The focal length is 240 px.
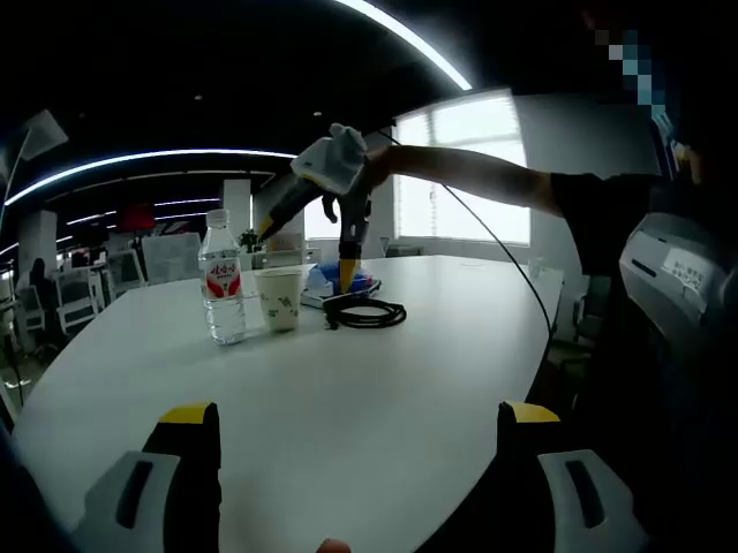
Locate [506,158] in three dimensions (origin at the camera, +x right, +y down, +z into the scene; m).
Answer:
(1.406, -1.322, 1.884)

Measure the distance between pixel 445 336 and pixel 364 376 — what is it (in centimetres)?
14.5

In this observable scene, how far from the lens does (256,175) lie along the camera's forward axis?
5490mm

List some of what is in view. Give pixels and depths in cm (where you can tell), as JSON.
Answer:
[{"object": "paper cup", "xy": [278, 297], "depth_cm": 32.8}, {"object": "coiled black cable", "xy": [367, 311]}, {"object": "water bottle", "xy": [220, 279]}, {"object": "white table", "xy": [382, 393], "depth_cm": 20.0}, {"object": "blue packet", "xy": [332, 277]}]

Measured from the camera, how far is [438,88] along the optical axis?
2.222 meters

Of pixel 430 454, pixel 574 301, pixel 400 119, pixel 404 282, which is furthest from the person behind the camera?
pixel 400 119

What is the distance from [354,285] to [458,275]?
1.688 ft

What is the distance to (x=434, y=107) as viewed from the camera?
2.405m

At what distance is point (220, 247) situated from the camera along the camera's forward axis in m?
0.261

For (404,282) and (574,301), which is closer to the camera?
(404,282)

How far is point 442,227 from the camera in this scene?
2.711 m

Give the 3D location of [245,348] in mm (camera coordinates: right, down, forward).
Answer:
(-154, 74, 277)

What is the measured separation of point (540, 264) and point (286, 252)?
2642 millimetres

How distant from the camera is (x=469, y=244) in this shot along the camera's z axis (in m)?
2.427

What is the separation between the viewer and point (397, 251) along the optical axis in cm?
289.8

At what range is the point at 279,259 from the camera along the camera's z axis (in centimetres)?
282.5

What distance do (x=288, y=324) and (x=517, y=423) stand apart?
322mm

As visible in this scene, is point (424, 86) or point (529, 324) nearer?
point (529, 324)
